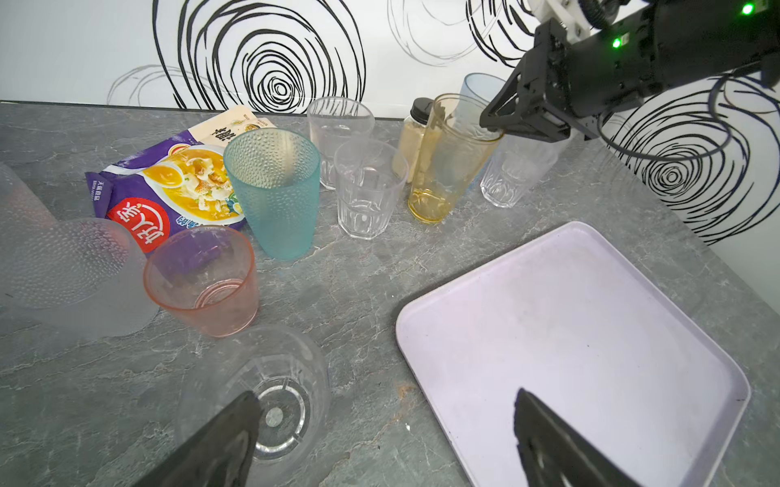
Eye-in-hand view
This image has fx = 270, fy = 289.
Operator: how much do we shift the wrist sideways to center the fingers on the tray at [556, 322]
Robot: right: 0.212m
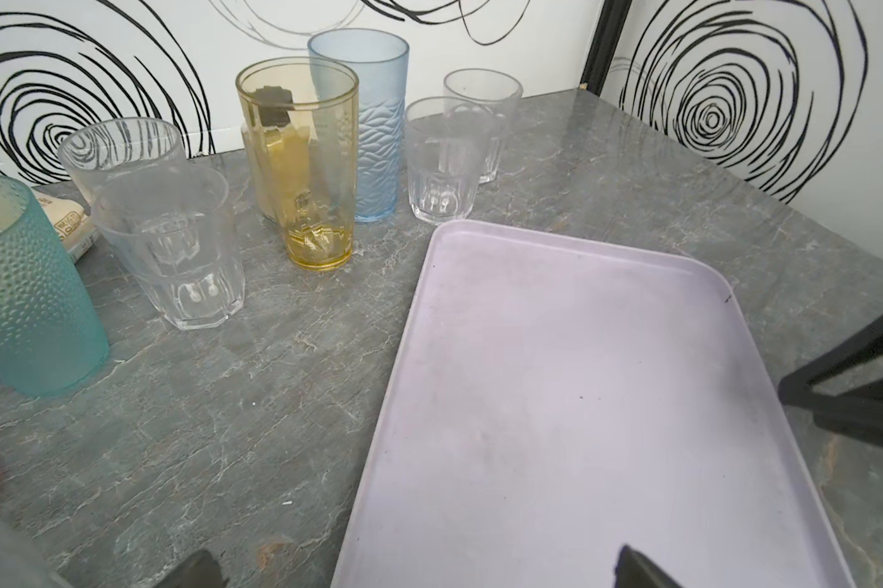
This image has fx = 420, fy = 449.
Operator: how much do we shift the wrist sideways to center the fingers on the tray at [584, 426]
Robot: right: 0.116m
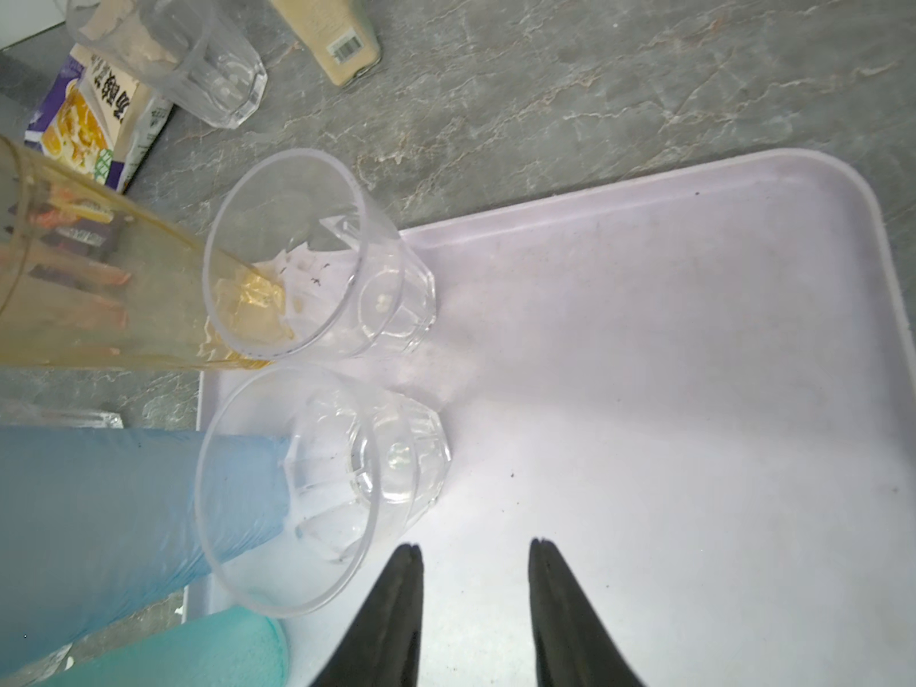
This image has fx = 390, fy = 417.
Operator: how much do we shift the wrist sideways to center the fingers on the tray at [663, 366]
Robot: right: 0.095m
